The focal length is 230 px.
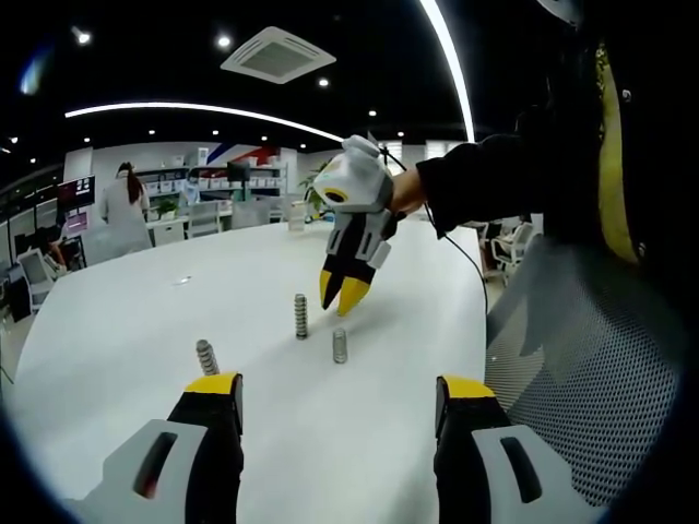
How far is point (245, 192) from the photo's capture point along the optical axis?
3.93 m

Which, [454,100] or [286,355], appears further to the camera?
[454,100]

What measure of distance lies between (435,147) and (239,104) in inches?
179.46

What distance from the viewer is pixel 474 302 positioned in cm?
38.6

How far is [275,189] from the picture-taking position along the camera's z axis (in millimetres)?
6087

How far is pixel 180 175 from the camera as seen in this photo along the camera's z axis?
3.99m

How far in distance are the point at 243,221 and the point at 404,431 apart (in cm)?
339.2

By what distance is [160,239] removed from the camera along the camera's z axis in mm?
2133

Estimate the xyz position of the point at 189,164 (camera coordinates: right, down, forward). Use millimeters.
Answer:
(-3630, -2499, 4093)

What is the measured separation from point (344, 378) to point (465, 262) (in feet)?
1.97

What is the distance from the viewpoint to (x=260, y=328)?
29.6cm

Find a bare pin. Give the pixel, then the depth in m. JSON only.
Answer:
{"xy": [341, 346], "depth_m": 0.256}

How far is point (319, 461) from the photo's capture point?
125 mm

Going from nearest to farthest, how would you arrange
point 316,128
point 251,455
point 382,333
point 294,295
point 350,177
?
1. point 251,455
2. point 350,177
3. point 382,333
4. point 294,295
5. point 316,128

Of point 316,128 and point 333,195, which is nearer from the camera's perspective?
point 333,195

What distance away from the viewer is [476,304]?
379 millimetres

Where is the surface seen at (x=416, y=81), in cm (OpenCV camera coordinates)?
(115.5, -304.3, 264.0)

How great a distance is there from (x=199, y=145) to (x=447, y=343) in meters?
6.43
